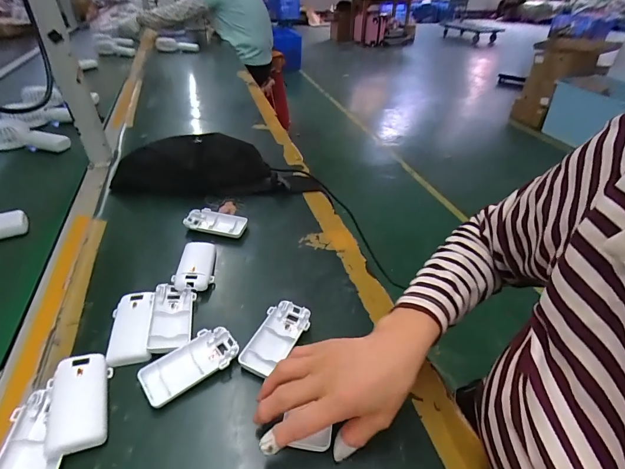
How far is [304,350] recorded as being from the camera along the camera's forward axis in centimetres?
31.6

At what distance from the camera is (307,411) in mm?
267

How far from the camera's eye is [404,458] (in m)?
0.301

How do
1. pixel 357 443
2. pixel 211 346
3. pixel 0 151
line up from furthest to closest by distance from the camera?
pixel 0 151, pixel 211 346, pixel 357 443

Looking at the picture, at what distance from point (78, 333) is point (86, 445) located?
143mm

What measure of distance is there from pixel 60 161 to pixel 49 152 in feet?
0.136

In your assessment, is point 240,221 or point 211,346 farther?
point 240,221

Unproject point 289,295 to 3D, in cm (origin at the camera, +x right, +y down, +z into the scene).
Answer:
(-3.0, 8.1, 45.0)

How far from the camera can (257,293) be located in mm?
455

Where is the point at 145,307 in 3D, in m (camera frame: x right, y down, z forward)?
(-0.196, 0.085, 0.397)

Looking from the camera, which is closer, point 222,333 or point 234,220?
point 222,333

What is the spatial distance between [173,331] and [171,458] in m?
0.125

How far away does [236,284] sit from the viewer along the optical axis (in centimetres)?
46.0

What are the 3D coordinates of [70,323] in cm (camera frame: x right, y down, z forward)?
(-28.1, 10.4, 39.5)

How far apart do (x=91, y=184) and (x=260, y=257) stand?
1.308ft

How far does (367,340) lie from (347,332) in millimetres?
105

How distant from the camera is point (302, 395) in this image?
0.921 ft

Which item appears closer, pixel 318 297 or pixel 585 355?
pixel 585 355

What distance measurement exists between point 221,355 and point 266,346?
48 millimetres

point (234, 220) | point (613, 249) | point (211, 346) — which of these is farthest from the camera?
point (234, 220)

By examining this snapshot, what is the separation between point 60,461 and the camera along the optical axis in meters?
0.278

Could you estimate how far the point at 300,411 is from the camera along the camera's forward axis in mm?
269

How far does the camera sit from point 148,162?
62.0 cm
